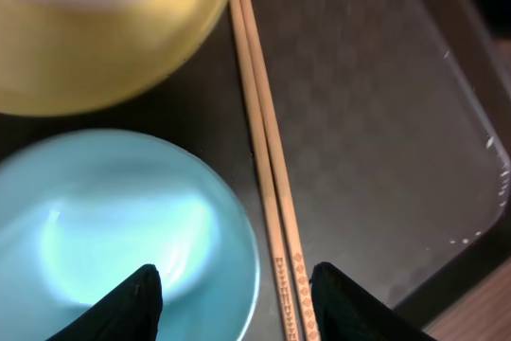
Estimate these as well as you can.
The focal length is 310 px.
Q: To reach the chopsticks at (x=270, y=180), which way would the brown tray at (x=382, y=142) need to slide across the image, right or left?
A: left
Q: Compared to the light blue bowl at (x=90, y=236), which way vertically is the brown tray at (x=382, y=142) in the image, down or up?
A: up
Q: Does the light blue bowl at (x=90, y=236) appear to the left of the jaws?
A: yep
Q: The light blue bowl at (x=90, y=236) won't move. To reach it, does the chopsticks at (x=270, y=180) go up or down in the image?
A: down
